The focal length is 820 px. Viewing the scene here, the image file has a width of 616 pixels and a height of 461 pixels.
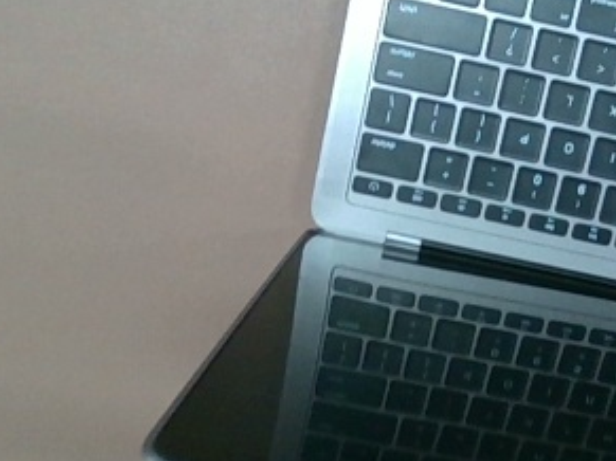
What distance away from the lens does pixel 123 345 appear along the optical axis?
37.5 centimetres

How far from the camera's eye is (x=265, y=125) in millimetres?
352

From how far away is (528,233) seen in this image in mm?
338

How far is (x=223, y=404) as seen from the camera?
0.18 m

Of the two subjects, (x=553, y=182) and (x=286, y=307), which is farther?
(x=553, y=182)

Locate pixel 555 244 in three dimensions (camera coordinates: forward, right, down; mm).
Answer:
(337, 104, 6)

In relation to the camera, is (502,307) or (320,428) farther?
(502,307)

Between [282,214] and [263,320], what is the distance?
121 millimetres

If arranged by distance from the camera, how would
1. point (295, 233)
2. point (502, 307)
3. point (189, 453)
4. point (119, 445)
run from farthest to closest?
point (119, 445) → point (295, 233) → point (502, 307) → point (189, 453)

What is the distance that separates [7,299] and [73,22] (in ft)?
0.41

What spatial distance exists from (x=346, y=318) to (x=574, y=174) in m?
0.14

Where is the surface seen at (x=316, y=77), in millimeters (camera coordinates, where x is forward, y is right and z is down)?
(346, 4, -63)

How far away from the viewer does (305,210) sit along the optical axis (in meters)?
0.35

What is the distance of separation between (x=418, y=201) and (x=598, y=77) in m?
0.09

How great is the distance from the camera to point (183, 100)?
356mm

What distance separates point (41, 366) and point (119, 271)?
5.8 cm

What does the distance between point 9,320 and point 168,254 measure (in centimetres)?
7.8

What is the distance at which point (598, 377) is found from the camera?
0.24m

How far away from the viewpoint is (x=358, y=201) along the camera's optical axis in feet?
1.13

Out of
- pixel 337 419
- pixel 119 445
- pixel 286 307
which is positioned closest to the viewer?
pixel 337 419

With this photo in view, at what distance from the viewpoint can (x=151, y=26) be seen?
0.35 meters

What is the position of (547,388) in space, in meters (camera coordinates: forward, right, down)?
(0.225, 0.068, 0.045)

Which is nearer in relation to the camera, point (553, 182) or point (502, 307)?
point (502, 307)
